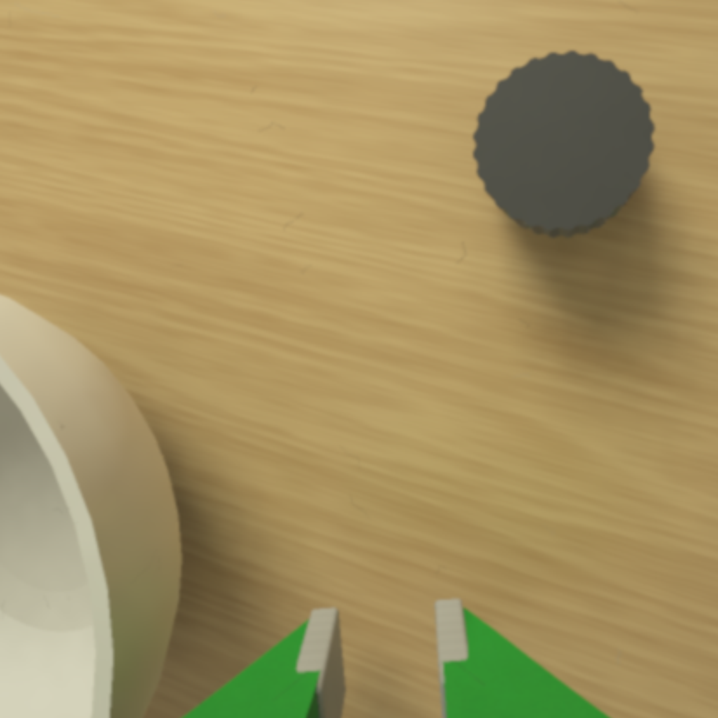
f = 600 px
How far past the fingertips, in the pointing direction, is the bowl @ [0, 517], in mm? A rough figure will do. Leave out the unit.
32
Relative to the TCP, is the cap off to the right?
yes
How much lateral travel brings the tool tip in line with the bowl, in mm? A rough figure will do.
left: 95
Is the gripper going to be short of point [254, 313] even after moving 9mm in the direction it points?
yes
